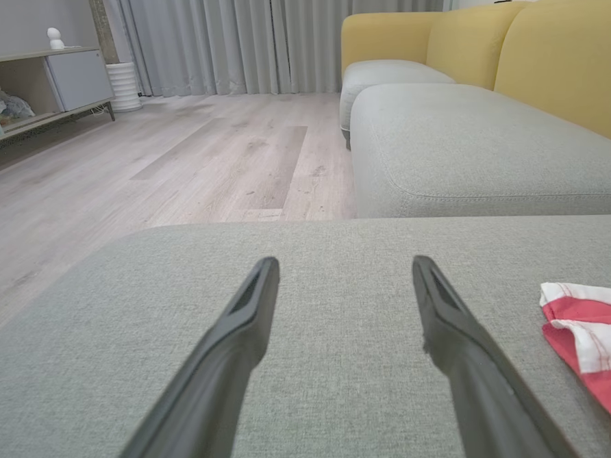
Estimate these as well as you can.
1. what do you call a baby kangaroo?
a joey
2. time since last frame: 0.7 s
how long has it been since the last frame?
0.7 s
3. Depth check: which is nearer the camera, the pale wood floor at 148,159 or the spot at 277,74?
It's the pale wood floor at 148,159.
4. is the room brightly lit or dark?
fairly bright, with soft even light
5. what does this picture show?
a gripper's two dark fingers over a grey fabric seat, with a grey and yellow sofa, a wood floor, curtains and a low cabinet beyond.
